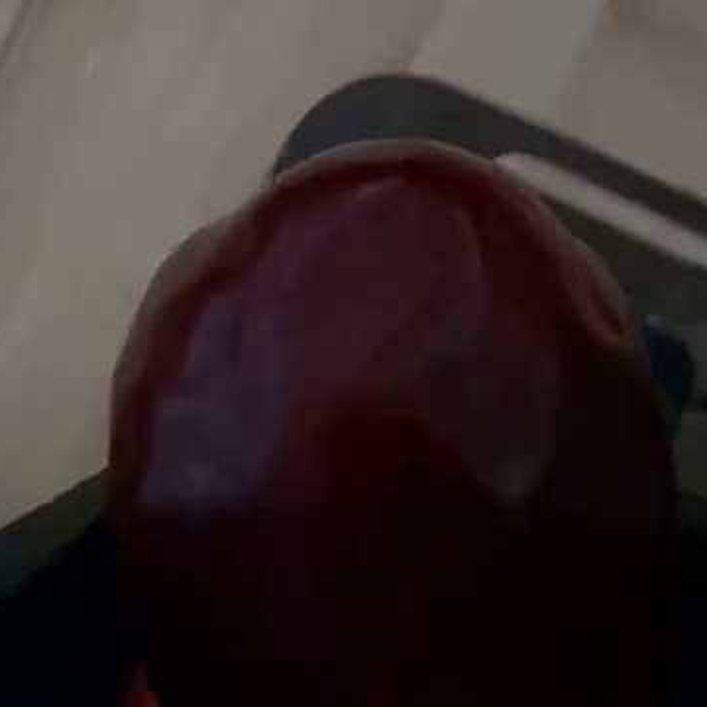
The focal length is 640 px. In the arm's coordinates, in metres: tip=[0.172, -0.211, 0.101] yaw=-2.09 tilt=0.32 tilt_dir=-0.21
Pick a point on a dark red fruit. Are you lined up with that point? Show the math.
Dark red fruit: at (393, 425)
Where the gripper would land: (368, 470)
Error right in the image ~ 0.003 m
Error up in the image ~ 0.015 m
Image right, in the arm's axes = (cos(yaw), sin(yaw)) = (cos(-2.09), sin(-2.09)) = (-0.496, -0.868)
Image up, in the arm's axes = (-sin(yaw), cos(yaw)) = (0.868, -0.496)
Move = error right * image right + error up * image up = 0.003 * (-0.496, -0.868) + 0.015 * (0.868, -0.496) = (0.012, -0.010) m
Target = tip + move = (0.172, -0.211) + (0.012, -0.010) = (0.184, -0.221) m
Distance to move = sqrt(0.012**2 + (-0.010)**2) = 0.016 m
Lined up (within 0.02 m)? 0.016 < 0.02, so yes
